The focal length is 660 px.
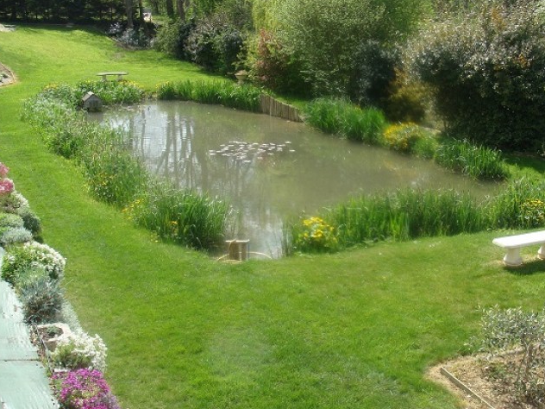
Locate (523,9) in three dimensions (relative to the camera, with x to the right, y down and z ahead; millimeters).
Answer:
(5864, -4572, 15283)

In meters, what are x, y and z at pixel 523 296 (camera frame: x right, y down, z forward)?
(3.12, 1.14, 8.16)

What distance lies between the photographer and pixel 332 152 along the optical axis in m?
17.3

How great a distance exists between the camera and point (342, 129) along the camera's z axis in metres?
18.4

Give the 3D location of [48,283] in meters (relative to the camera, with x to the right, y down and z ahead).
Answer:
(-2.48, 0.88, 7.34)

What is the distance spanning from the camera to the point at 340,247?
1005 cm

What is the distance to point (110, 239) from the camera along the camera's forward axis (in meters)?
10.1

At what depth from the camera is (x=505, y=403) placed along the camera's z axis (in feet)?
19.7

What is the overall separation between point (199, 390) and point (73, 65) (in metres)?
24.0

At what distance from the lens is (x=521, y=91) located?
14.9 m

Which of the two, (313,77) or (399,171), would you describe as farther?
(313,77)

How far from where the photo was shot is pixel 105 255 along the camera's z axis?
31.0ft

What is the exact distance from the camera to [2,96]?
2082 centimetres

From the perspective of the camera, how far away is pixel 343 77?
20.5 metres

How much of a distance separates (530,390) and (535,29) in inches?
448

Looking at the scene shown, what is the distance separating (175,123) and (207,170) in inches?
200

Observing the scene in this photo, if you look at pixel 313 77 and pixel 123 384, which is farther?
pixel 313 77

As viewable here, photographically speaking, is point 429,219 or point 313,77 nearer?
point 429,219

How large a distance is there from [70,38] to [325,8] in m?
18.8

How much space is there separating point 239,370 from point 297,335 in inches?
36.1

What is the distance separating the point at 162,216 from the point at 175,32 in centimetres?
2232

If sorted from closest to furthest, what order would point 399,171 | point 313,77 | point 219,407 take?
point 219,407 < point 399,171 < point 313,77

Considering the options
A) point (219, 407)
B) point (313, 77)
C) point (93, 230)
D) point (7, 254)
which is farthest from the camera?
point (313, 77)
